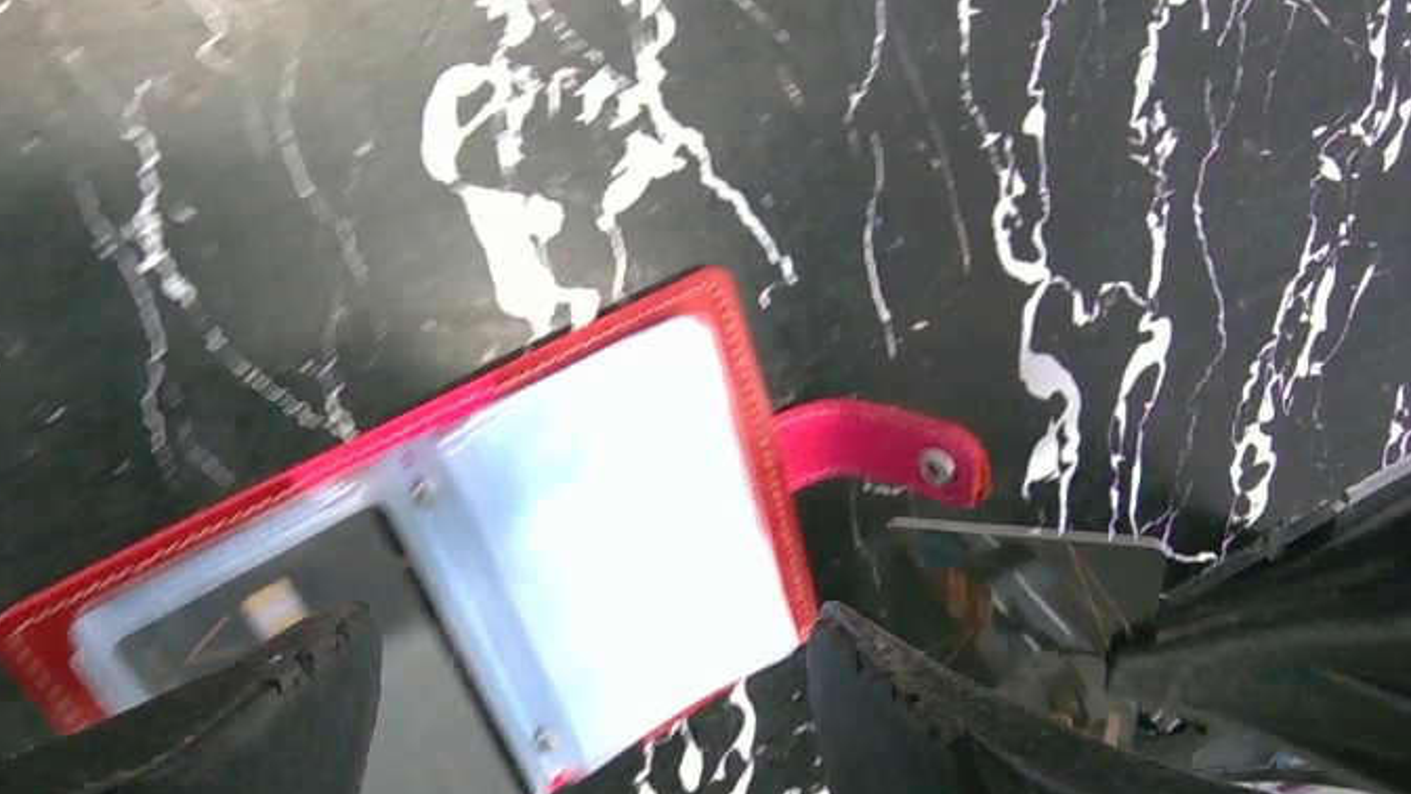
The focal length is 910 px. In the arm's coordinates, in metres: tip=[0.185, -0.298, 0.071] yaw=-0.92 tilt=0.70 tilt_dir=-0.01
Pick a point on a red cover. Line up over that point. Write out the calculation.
Red cover: at (859, 437)
Going straight down, the gripper lands at: (495, 530)
Error right in the picture ≈ 0.089 m
Error up in the picture ≈ 0.010 m
Picture right, in the arm's axes = (cos(yaw), sin(yaw)) = (cos(-0.92), sin(-0.92)) = (0.606, -0.796)
Picture up, in the arm's axes = (-sin(yaw), cos(yaw)) = (0.796, 0.606)
Move = error right × picture right + error up × picture up = 0.089 × (0.606, -0.796) + 0.010 × (0.796, 0.606) = (0.062, -0.065) m
New position = tip + move = (0.185, -0.298) + (0.062, -0.065) = (0.247, -0.363) m
Distance to move = √(0.062² + (-0.065)²) = 0.090 m
Lined up already (within 0.02 m)? 0.090 ≥ 0.02, so no
